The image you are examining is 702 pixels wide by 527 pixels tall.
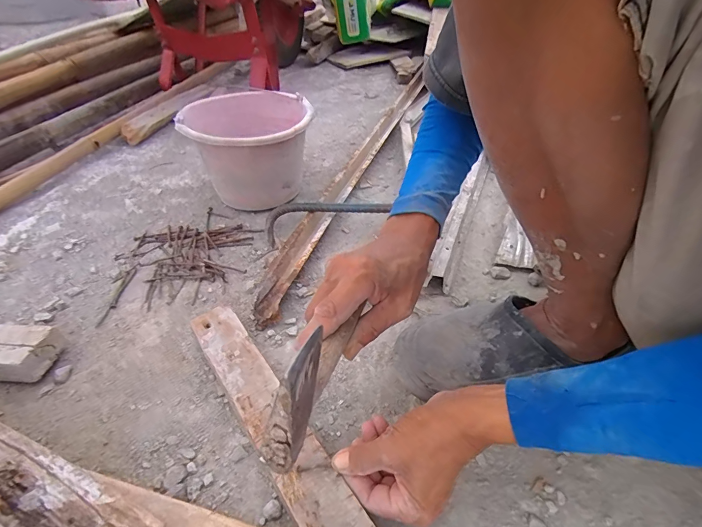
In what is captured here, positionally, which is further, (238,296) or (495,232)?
(495,232)

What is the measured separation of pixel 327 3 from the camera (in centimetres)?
156.4

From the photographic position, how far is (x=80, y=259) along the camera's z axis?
1.985 feet

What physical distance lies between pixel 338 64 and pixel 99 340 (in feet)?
4.428

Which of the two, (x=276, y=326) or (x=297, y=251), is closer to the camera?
(x=276, y=326)

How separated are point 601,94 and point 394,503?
1.017 feet

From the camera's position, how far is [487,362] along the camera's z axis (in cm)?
38.1

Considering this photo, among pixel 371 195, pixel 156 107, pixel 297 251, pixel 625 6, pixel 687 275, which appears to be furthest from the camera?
pixel 156 107

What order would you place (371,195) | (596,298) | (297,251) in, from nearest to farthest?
(596,298), (297,251), (371,195)

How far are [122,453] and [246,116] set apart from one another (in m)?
0.588

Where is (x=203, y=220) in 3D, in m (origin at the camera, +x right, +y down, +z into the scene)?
(-0.270, -0.078, 0.670)

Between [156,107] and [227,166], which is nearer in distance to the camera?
[227,166]

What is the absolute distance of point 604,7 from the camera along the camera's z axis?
15.6 centimetres

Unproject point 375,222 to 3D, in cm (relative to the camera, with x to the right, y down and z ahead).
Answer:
(4.4, -7.3, 65.8)

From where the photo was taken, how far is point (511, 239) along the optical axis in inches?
22.31

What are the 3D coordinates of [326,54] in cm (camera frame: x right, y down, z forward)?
(-10.1, -85.0, 148.7)

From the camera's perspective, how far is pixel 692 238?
214mm

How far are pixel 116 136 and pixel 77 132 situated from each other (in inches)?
5.91

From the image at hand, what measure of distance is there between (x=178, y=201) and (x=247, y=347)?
17.00 inches

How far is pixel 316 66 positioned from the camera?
1424 mm

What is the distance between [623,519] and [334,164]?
2.404ft

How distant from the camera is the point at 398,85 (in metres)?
1.253

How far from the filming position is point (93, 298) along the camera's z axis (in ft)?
1.752
